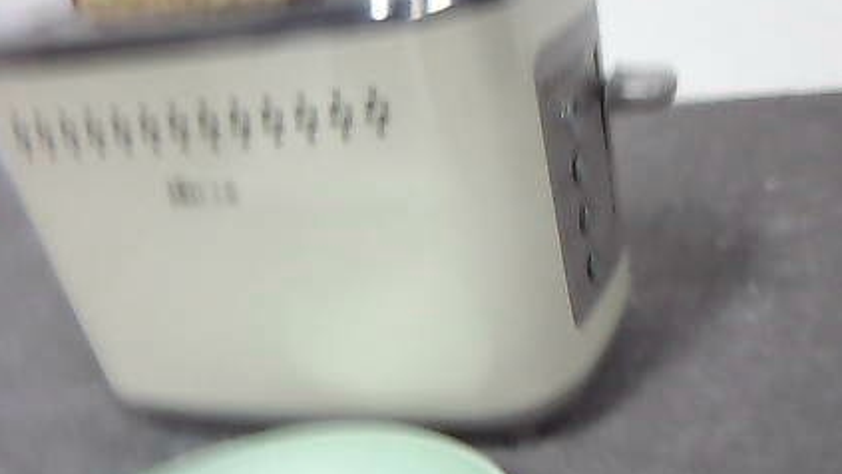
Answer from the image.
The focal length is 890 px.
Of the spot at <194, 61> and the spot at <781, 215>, the spot at <781, 215> is lower.
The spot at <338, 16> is eighteen centimetres above the work surface.
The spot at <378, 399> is three centimetres above the work surface.
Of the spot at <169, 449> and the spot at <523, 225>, the spot at <523, 225> is higher.
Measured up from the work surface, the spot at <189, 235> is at eleven centimetres.
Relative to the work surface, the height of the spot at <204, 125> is fifteen centimetres.
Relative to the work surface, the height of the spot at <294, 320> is seven centimetres.
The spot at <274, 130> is fifteen centimetres above the work surface.
